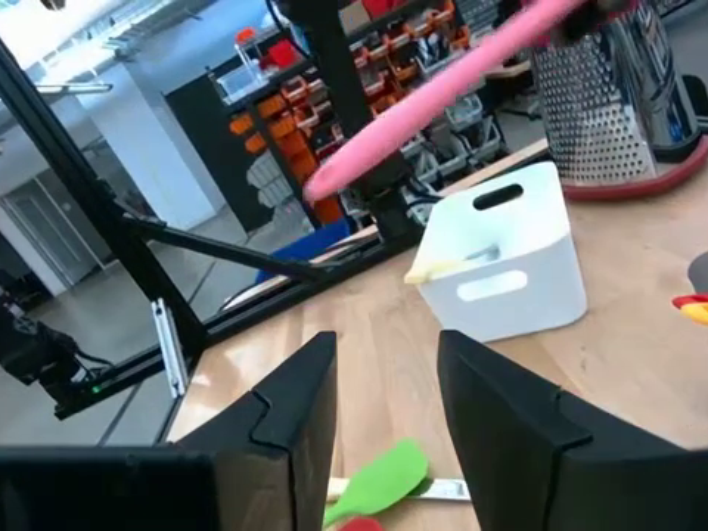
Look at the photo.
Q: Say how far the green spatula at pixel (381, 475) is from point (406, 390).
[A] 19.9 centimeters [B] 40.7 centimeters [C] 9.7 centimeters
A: C
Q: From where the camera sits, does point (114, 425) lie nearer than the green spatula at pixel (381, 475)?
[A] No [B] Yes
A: A
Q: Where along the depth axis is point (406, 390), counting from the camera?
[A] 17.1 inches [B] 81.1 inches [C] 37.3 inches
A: A
